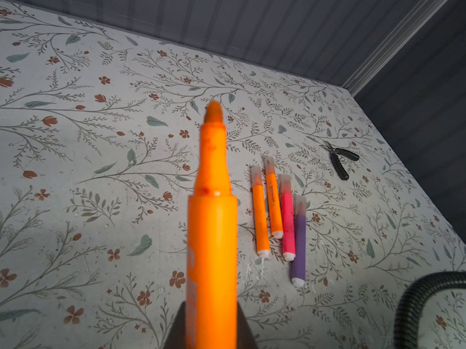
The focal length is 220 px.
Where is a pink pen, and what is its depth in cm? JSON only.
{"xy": [285, 179], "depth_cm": 35.8}
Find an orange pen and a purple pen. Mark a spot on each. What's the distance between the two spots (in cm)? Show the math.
Orange pen: pixel (213, 206), depth: about 6.0 cm
Purple pen: pixel (298, 265), depth: about 27.9 cm
Gap in the image plane: about 14.3 cm
Depth gap = 27.9 - 6.0 = 21.9 cm
Distance = sqrt(gap in the image plane^2 + depth gap^2) = sqrt(14.3^2 + 21.9^2) = 26.2 cm
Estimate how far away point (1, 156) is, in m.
0.228
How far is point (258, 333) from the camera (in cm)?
23.3
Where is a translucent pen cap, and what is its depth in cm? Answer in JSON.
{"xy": [298, 198], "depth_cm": 35.0}
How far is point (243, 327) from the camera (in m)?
0.076
